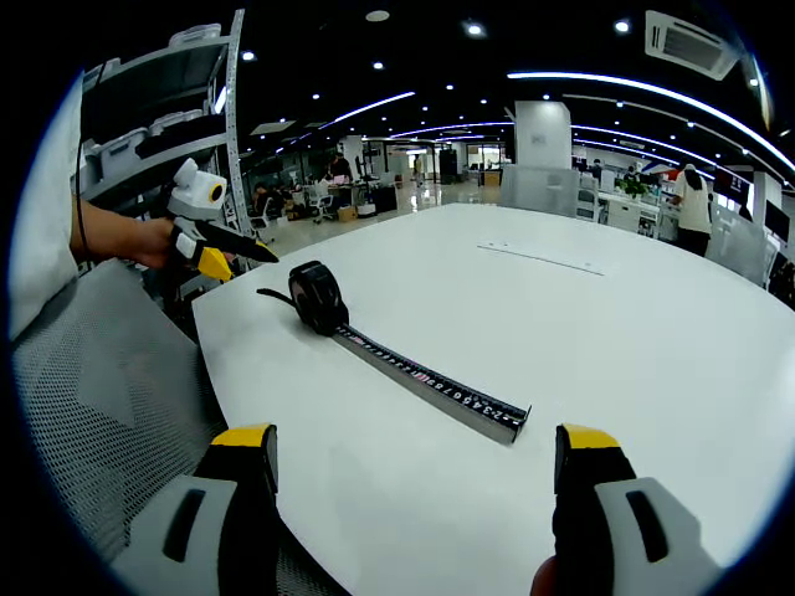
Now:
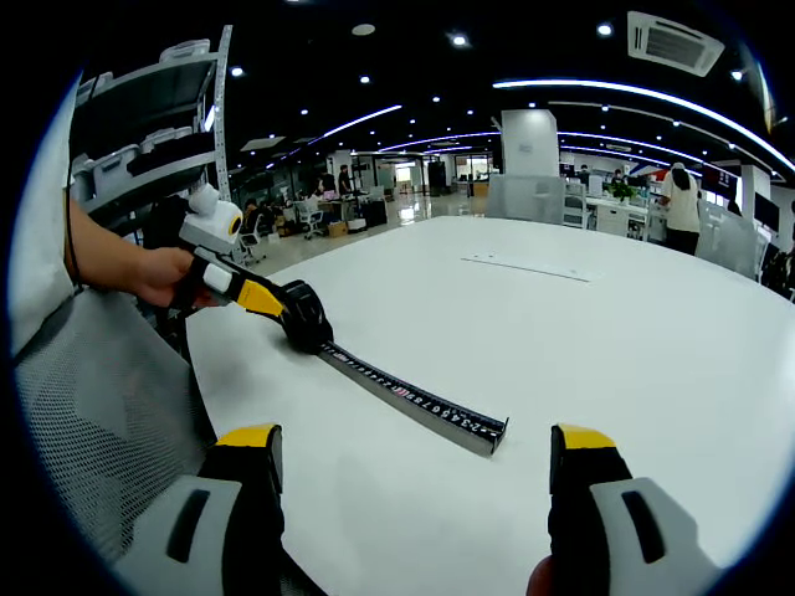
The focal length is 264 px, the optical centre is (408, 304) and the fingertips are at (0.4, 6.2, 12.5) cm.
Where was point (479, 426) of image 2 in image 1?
[501, 414]
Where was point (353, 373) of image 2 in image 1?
[370, 356]
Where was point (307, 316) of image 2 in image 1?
[323, 297]
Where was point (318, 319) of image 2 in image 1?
[334, 302]
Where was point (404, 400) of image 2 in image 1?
[424, 385]
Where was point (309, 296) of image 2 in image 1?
[326, 277]
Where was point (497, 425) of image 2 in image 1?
[519, 413]
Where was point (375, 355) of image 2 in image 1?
[392, 339]
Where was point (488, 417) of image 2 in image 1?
[510, 405]
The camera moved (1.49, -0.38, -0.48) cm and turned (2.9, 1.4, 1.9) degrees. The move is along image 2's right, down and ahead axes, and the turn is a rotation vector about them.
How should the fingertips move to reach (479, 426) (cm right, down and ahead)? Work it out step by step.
In image 1: (501, 414)
Lens distortion: too large to triangulate
Depth by eye ≈ 18.8 cm
Right of the camera ≈ 5.6 cm
Down from the camera ≈ 9.6 cm
Offset = (right, down, depth) - fingertips = (5.6, 9.6, 18.8) - (0.4, 6.2, 12.5) = (5.2, 3.4, 6.3) cm
Between the fingers? no
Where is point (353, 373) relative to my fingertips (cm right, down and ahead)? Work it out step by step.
In image 1: (370, 356)
Lens distortion: too large to triangulate
Depth by eye ≈ 27.6 cm
Right of the camera ≈ -5.9 cm
Down from the camera ≈ 7.4 cm
Offset = (right, down, depth) - fingertips = (-5.9, 7.4, 27.6) - (0.4, 6.2, 12.5) = (-6.3, 1.2, 15.1) cm
Between the fingers? no
